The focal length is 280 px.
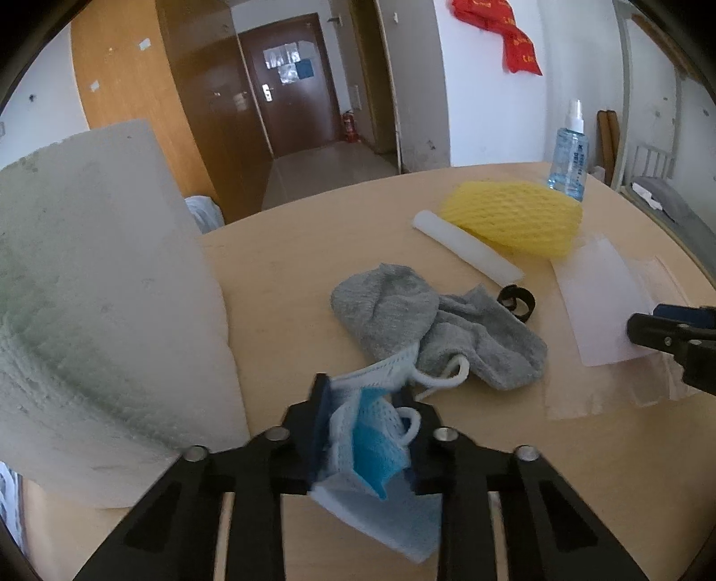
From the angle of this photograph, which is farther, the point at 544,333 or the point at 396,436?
the point at 544,333

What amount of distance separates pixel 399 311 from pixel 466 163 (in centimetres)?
151.6

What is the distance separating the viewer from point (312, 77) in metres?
2.55

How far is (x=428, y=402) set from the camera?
12.7 centimetres

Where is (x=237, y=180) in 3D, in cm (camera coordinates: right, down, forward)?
(-85.2, -91.0, 163.2)

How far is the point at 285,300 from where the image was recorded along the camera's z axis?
19.4 centimetres

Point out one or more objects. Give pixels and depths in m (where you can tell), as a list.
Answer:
- yellow foam net [515, 219]
- grey sock [430, 322]: 0.141 m
- bench [287, 268]: 0.218 m
- white foam strip [466, 250]: 0.189 m
- crumpled blue face mask [374, 452]: 0.076 m

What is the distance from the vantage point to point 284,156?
3262 mm

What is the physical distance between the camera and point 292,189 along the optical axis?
2.30 meters

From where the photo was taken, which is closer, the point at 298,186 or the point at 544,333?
the point at 544,333

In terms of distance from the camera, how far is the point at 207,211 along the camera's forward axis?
1.16 m

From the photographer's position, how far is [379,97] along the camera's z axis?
2049 millimetres

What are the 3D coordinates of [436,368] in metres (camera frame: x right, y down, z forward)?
(0.036, 0.027, 0.125)

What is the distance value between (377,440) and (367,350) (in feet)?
0.23

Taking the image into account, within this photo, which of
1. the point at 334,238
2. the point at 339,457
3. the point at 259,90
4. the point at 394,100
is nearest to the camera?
the point at 339,457

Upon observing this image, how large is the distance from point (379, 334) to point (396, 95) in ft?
6.92

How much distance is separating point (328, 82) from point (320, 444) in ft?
13.02

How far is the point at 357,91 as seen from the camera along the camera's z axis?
2.39 m
